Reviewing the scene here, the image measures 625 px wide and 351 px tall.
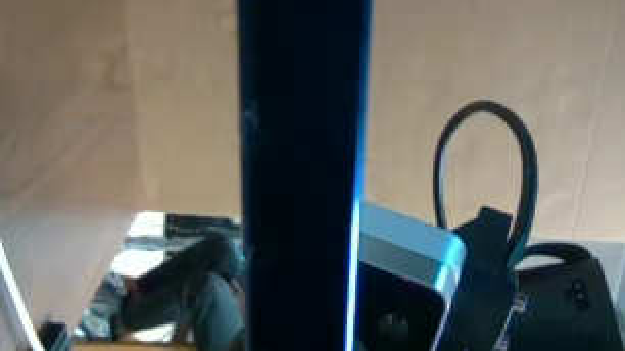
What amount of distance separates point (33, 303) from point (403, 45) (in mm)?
553

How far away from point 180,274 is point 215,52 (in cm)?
123.0

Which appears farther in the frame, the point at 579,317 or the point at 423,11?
the point at 423,11

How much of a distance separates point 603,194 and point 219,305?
1.25 metres

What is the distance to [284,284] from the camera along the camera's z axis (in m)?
0.06

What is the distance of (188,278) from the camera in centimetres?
200.7

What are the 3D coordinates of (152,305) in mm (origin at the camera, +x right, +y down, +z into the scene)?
(-500, 401, 2083)

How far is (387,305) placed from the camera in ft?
0.62

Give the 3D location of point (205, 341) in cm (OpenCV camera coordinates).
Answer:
(-31.6, 48.6, 197.4)

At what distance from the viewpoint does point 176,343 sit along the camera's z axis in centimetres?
208.0

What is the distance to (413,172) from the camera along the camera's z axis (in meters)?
0.99

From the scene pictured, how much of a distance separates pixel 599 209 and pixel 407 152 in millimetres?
294

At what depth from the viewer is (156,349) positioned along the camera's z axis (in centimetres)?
207.6

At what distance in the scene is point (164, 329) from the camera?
212.0 centimetres

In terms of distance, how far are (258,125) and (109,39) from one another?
0.88 m

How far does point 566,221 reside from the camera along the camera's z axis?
100.0 cm

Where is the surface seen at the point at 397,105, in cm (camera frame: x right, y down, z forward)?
(11.9, -10.1, 93.7)

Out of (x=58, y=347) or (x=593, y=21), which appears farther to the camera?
(x=593, y=21)

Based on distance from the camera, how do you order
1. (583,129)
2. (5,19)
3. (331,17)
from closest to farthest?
(331,17), (5,19), (583,129)

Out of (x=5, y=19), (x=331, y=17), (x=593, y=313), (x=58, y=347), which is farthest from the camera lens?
(x=58, y=347)

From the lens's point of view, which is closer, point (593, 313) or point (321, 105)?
point (321, 105)

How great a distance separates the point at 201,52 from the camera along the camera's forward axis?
93.5cm

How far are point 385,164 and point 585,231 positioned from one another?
1.041ft
